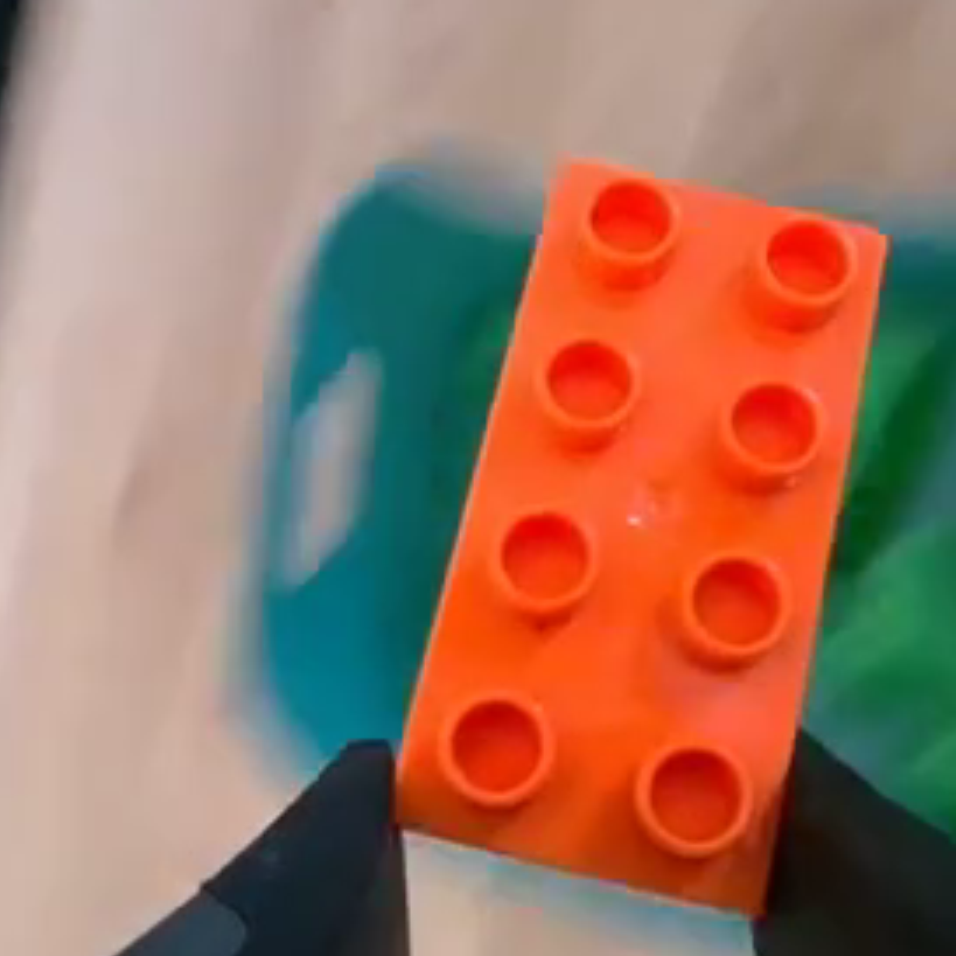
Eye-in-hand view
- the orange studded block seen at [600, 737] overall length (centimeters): 6.2
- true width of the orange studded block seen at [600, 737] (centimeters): 3.1
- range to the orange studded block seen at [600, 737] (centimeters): 9.4
